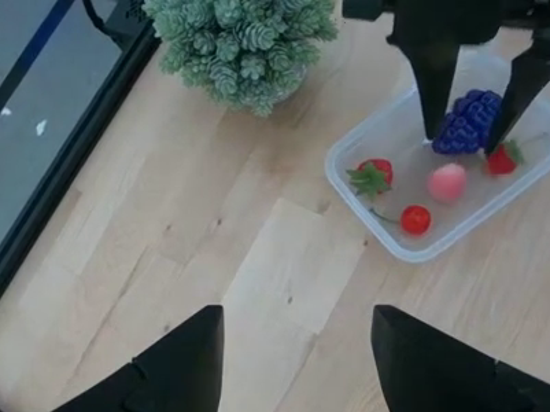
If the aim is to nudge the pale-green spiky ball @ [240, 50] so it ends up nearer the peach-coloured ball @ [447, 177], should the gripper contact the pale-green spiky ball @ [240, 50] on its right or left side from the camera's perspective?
Left
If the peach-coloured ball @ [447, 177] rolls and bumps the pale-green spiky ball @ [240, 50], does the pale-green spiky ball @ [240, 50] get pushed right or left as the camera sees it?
Left
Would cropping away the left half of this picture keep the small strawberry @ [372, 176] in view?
Yes
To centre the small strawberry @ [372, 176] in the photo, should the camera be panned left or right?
Right
